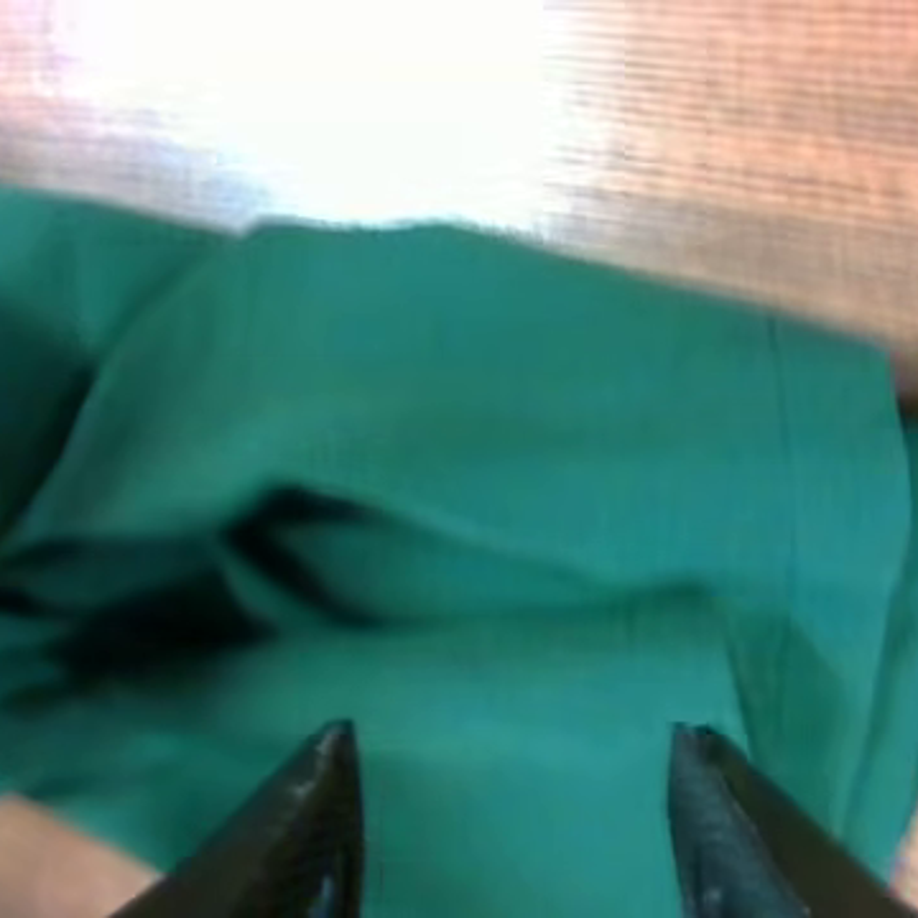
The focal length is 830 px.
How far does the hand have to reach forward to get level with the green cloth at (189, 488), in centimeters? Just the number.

13.7

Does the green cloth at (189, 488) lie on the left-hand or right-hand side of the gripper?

left

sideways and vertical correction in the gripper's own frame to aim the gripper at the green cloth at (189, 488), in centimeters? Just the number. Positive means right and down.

-9.9, 3.4

